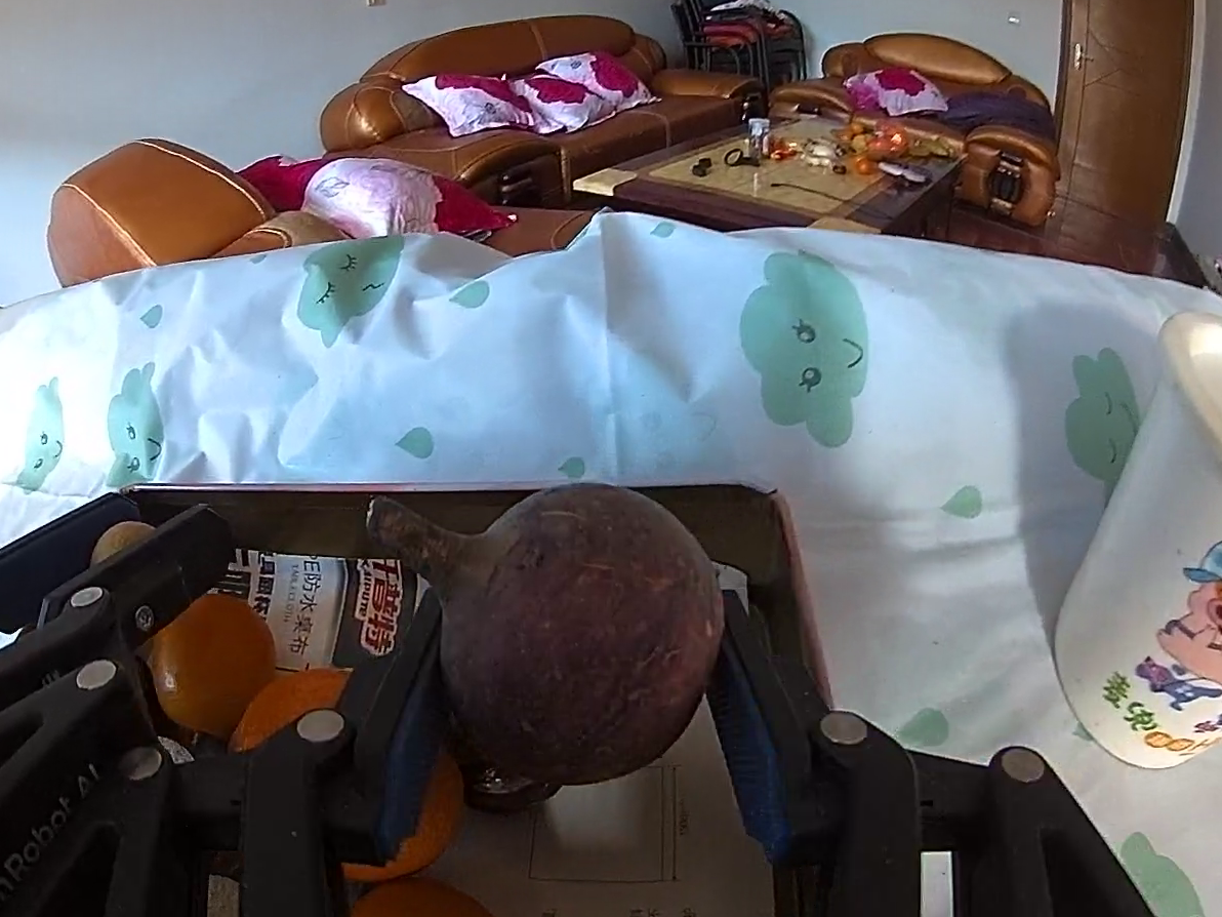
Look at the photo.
For the dark purple fruit, the width is 0.042 meters.
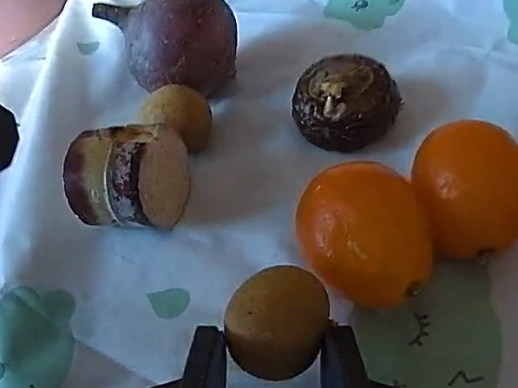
For the small brown round fruit seen at column 278, row 311, the width is 0.022 meters.
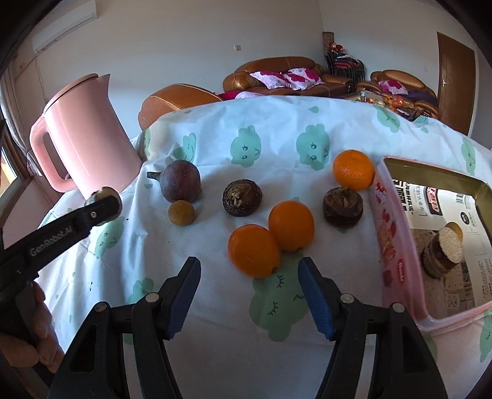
For the dark brown fruit seen at column 241, row 197, the width is 0.037 meters.
